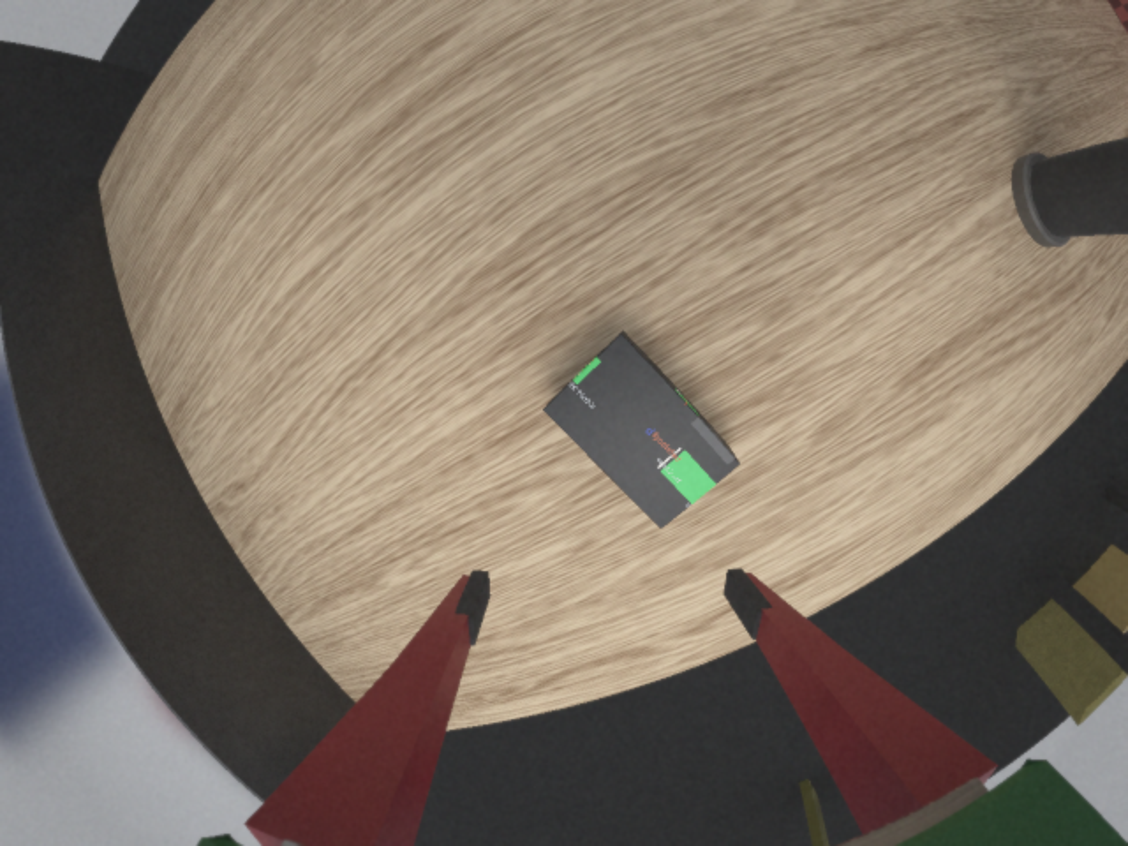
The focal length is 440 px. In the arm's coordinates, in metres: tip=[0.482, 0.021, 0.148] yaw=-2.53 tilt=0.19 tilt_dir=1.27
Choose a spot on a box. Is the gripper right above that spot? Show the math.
Box: pixel (642, 430)
Going straight down, the gripper lands at: (625, 444)
Error right in the image ≈ 0.010 m
Error up in the image ≈ 0.010 m
Image right, in the arm's axes = (cos(yaw), sin(yaw)) = (cos(-2.53), sin(-2.53)) = (-0.819, -0.574)
Image up, in the arm's axes = (-sin(yaw), cos(yaw)) = (0.574, -0.819)
Move = error right * image right + error up * image up = 0.010 * (-0.819, -0.574) + 0.010 * (0.574, -0.819) = (-0.002, -0.014) m
New position = tip + move = (0.482, 0.021) + (-0.002, -0.014) = (0.480, 0.007) m
Length of the move = sqrt((-0.002)^2 + (-0.014)^2) = 0.014 m
Lined up (within 0.02 m)? 0.014 < 0.02, so yes
